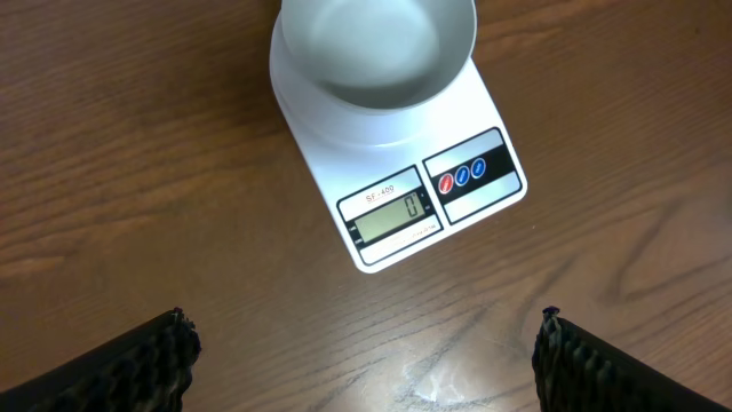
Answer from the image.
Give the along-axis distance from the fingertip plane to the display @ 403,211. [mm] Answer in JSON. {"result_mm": 184}
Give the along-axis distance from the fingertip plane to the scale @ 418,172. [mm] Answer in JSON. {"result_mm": 198}
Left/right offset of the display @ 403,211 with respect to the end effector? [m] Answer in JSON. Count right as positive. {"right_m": 0.026}
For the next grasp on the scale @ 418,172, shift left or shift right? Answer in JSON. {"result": "right"}
